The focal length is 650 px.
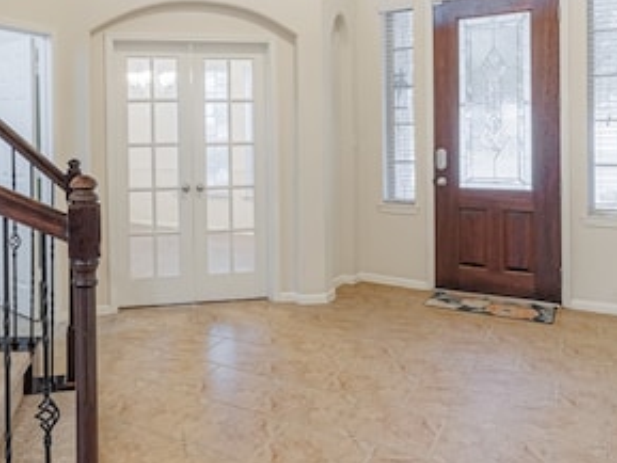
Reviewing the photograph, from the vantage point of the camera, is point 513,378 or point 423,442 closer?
point 423,442

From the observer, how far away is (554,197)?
5146mm

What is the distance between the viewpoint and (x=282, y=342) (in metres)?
4.24

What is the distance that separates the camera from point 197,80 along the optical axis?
4.83 m

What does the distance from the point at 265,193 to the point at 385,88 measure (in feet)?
4.57

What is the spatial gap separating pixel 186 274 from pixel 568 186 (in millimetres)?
2861

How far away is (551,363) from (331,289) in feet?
5.69

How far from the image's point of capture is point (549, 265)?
5.24 m

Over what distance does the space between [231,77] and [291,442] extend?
2.93m

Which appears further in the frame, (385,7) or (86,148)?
(385,7)

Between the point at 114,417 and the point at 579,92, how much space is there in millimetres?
3871

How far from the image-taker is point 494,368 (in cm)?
395

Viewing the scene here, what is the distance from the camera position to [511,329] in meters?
4.66

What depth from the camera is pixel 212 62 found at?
4852 millimetres

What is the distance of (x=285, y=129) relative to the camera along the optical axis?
5064 mm

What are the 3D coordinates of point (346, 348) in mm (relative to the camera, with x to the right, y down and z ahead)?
(201, 686, 4162)

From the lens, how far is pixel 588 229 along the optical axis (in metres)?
5.10

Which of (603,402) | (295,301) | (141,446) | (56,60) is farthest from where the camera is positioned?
(295,301)

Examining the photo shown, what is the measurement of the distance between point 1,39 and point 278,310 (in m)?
2.73

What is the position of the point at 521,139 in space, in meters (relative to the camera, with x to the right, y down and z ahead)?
(1.57, -0.72, 5.20)

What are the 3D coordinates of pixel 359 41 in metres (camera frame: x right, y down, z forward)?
(0.42, -1.62, 5.54)

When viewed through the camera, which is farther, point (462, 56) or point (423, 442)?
point (462, 56)

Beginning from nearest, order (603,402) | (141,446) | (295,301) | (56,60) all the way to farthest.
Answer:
(141,446) → (603,402) → (56,60) → (295,301)
